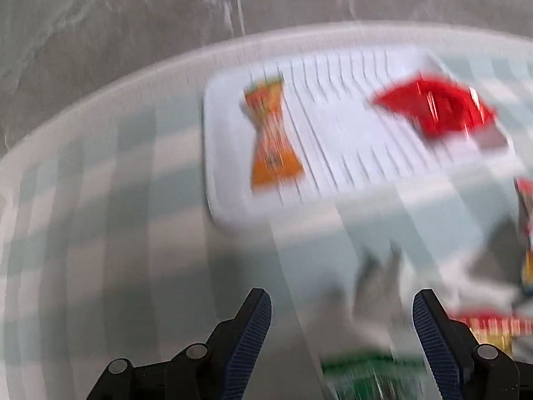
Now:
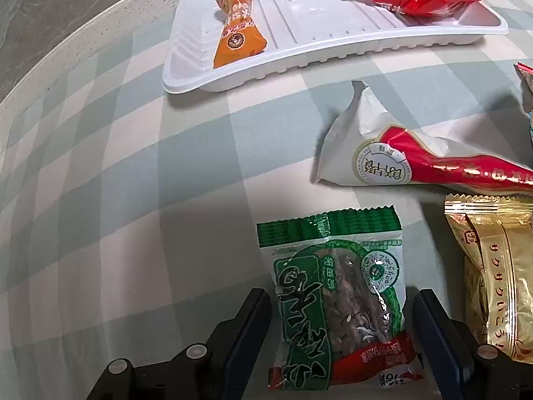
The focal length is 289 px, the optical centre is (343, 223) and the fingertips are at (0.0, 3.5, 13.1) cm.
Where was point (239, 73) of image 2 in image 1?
[282, 206]
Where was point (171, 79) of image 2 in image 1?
[218, 208]
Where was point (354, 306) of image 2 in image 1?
out of view
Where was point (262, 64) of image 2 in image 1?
[303, 199]
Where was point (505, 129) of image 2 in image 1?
[501, 257]
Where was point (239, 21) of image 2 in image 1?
[275, 138]
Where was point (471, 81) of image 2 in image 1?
[477, 208]
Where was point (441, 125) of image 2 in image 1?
[452, 259]
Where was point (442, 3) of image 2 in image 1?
[459, 127]
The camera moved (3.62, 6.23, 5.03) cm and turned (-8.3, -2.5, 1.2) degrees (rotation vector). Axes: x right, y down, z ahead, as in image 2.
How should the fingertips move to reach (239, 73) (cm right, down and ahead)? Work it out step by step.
Same point in image 1: (282, 206)
Lens distortion: too large to triangulate
Estimated depth ≈ 18.5 cm
Right of the camera ≈ -7.7 cm
Down from the camera ≈ -11.2 cm
From the fingertips = (right, down, depth) - fingertips = (-7.7, -11.2, 18.5) - (0.0, 3.5, 13.1) = (-7.7, -14.7, 5.4) cm
Would the fingertips close on that exact spot? no
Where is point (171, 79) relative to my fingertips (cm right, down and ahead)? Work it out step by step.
Same point in image 1: (218, 208)
Lens distortion: too large to triangulate
Estimated depth ≈ 16.6 cm
Right of the camera ≈ -12.7 cm
Down from the camera ≈ -10.6 cm
From the fingertips = (right, down, depth) - fingertips = (-12.7, -10.6, 16.6) - (0.0, 3.5, 13.1) = (-12.7, -14.1, 3.5) cm
Would the fingertips close on that exact spot? no
